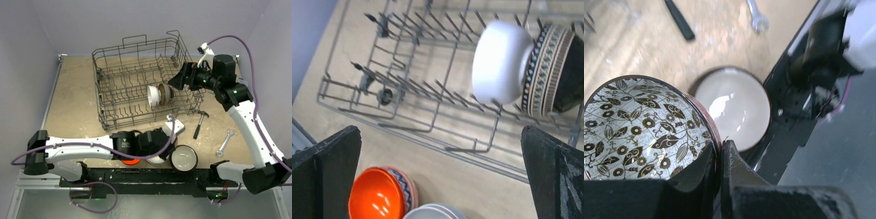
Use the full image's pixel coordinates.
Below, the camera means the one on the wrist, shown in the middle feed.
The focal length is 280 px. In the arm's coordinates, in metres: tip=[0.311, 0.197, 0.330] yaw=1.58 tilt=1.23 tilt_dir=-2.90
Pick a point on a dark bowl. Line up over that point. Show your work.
Dark bowl: at (556, 74)
Where the gripper would land: (557, 159)
Gap right in the picture ≈ 0.035 m
Gap up in the picture ≈ 0.077 m
Picture right, in the arm's axes = (cos(yaw), sin(yaw)) = (cos(1.58), sin(1.58)) = (-0.009, 1.000)
Picture up, in the arm's axes = (-sin(yaw), cos(yaw)) = (-1.000, -0.009)
Move = gap right × picture right + gap up × picture up = 0.035 × (-0.009, 1.000) + 0.077 × (-1.000, -0.009) = (-0.077, 0.034) m
New position = tip + move = (0.311, 0.197) + (-0.077, 0.034) = (0.234, 0.231) m
Distance to move = √((-0.077)² + 0.034²) = 0.084 m
Lined up already (within 0.02 m)? 0.084 ≥ 0.02, so no
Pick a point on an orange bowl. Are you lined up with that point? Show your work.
Orange bowl: at (376, 202)
Where the gripper would land: (557, 159)
Gap right in the picture ≈ -0.289 m
Gap up in the picture ≈ -0.066 m
Picture right, in the arm's axes = (cos(yaw), sin(yaw)) = (cos(1.58), sin(1.58)) = (-0.009, 1.000)
Picture up, in the arm's axes = (-sin(yaw), cos(yaw)) = (-1.000, -0.009)
Move = gap right × picture right + gap up × picture up = -0.289 × (-0.009, 1.000) + (-0.066) × (-1.000, -0.009) = (0.069, -0.288) m
New position = tip + move = (0.311, 0.197) + (0.069, -0.288) = (0.380, -0.091) m
Distance to move = √(0.069² + (-0.288)²) = 0.296 m
Lined up (within 0.02 m)? 0.296 ≥ 0.02, so no
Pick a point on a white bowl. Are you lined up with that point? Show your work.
White bowl: at (501, 64)
Where the gripper would land: (557, 159)
Gap right in the picture ≈ -0.022 m
Gap up in the picture ≈ 0.098 m
Picture right, in the arm's axes = (cos(yaw), sin(yaw)) = (cos(1.58), sin(1.58)) = (-0.009, 1.000)
Picture up, in the arm's axes = (-sin(yaw), cos(yaw)) = (-1.000, -0.009)
Move = gap right × picture right + gap up × picture up = -0.022 × (-0.009, 1.000) + 0.098 × (-1.000, -0.009) = (-0.098, -0.023) m
New position = tip + move = (0.311, 0.197) + (-0.098, -0.023) = (0.213, 0.174) m
Distance to move = √((-0.098)² + (-0.023)²) = 0.101 m
Lined up (within 0.02 m)? 0.101 ≥ 0.02, so no
